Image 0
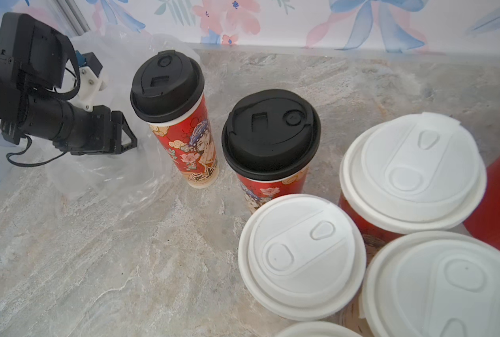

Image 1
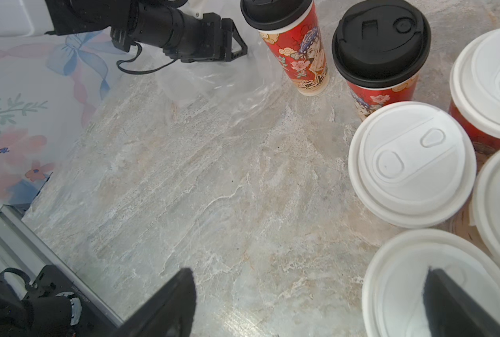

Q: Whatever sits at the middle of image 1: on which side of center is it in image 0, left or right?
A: Left.
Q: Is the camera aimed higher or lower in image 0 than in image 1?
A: Higher.
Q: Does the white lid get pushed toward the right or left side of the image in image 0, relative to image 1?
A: Left.
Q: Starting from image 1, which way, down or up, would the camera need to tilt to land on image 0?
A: Up.
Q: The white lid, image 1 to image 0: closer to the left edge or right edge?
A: Left edge.
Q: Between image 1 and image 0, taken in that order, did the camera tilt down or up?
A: Up.
